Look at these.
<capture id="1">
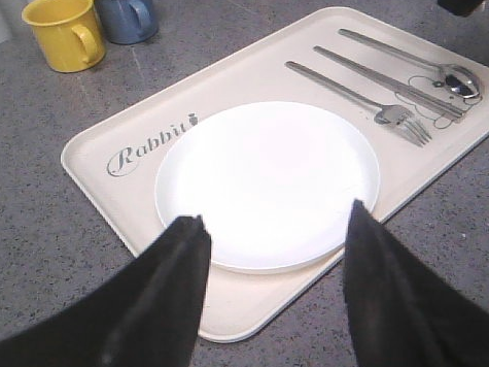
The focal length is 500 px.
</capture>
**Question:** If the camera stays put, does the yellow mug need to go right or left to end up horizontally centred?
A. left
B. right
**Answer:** B. right

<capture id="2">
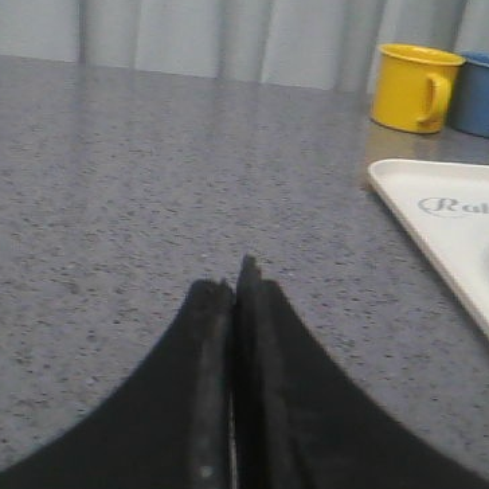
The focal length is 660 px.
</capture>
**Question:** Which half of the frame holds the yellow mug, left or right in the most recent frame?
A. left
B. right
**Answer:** B. right

